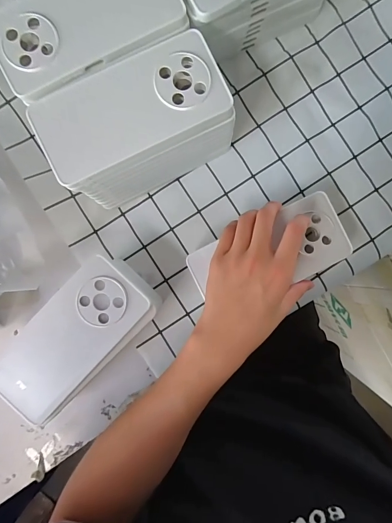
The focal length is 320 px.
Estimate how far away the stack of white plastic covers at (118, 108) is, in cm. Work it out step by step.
Opposite edges: (50, 166), (226, 83)
Actual size ≈ 20.0 cm
Size in the image = √((226 − 50)² + (166 − 83)²) = 195 px
Depth = focal length × actual size ÷ size in the image = 320 × 20.0 ÷ 195 = 32.8 cm
